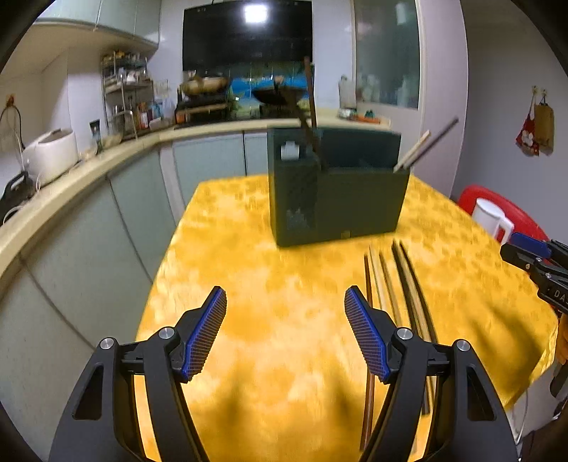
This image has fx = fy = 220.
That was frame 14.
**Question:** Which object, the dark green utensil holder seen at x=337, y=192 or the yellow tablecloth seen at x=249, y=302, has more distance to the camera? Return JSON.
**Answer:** {"result": "dark green utensil holder"}

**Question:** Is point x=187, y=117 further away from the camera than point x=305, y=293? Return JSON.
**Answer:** {"result": true}

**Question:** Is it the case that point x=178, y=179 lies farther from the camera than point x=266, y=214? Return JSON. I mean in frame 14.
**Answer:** {"result": true}

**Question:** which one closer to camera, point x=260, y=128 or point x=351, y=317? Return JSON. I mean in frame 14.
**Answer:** {"result": "point x=351, y=317"}

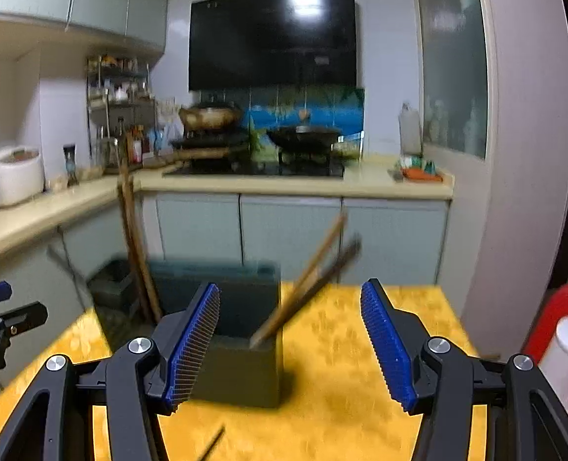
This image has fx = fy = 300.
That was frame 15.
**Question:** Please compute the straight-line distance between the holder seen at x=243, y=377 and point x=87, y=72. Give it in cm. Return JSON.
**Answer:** {"result_cm": 153.8}

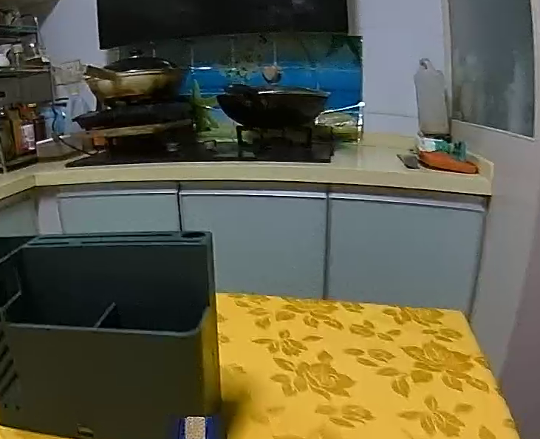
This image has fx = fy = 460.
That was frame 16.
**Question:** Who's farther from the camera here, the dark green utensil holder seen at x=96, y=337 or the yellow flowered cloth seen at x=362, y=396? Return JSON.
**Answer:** {"result": "yellow flowered cloth"}

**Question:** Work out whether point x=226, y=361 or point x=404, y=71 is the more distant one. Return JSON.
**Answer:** {"result": "point x=404, y=71"}

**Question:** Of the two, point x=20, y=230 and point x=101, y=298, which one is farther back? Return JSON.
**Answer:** {"result": "point x=20, y=230"}

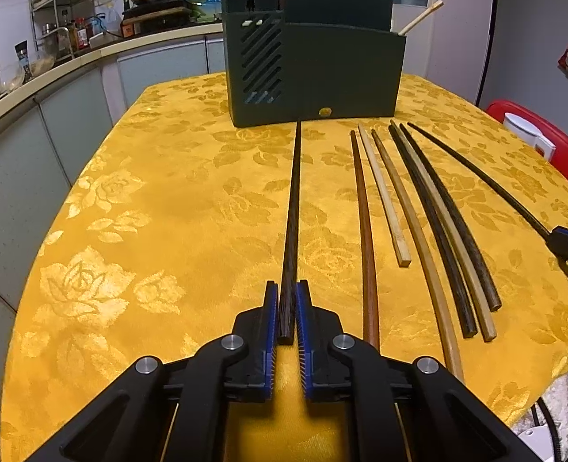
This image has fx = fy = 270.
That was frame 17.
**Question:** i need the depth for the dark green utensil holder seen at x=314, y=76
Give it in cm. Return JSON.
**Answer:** {"result_cm": 26.0}

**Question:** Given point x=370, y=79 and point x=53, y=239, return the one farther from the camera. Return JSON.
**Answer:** {"result": "point x=370, y=79"}

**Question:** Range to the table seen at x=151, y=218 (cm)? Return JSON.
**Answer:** {"result_cm": 17.9}

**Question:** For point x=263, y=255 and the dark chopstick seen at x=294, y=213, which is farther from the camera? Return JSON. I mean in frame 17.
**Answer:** {"result": "dark chopstick seen at x=294, y=213"}

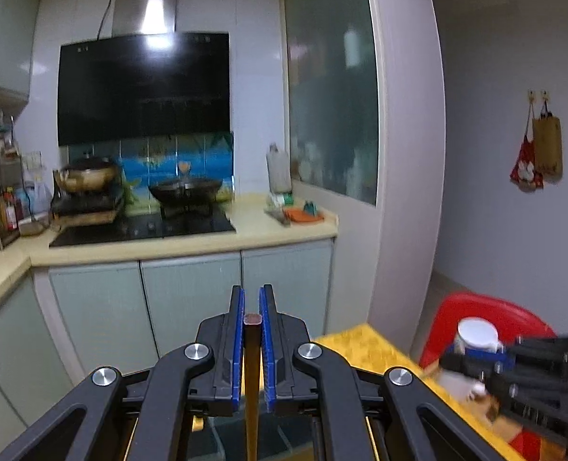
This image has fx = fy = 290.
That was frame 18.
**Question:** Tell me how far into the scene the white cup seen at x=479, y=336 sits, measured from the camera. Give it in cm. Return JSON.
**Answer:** {"result_cm": 64.0}

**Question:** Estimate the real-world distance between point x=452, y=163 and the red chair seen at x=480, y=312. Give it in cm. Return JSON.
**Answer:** {"result_cm": 159.4}

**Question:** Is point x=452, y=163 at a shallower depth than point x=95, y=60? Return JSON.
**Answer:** {"result": false}

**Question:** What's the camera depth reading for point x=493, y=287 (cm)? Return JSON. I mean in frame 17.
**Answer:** {"result_cm": 12.7}

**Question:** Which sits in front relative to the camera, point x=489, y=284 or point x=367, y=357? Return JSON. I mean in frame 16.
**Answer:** {"result": "point x=367, y=357"}

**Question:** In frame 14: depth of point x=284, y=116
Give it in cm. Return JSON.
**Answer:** {"result_cm": 104.8}

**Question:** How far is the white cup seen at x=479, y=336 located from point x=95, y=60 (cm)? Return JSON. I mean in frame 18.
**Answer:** {"result_cm": 179.7}

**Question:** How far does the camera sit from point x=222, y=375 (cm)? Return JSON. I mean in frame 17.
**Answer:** {"result_cm": 6.4}

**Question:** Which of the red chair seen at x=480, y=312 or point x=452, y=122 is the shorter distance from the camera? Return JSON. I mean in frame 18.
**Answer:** {"result": "red chair seen at x=480, y=312"}

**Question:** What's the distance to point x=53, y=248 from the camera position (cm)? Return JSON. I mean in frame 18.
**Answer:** {"result_cm": 82.2}

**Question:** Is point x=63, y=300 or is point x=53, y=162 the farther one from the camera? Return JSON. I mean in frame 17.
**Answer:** {"result": "point x=53, y=162"}

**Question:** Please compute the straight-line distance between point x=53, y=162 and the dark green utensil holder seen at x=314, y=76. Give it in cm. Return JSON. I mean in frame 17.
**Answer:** {"result_cm": 73.9}

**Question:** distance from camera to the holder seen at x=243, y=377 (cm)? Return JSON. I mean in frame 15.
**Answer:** {"result_cm": 29.0}

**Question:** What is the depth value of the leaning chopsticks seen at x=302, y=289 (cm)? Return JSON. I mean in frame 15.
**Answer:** {"result_cm": 24.8}

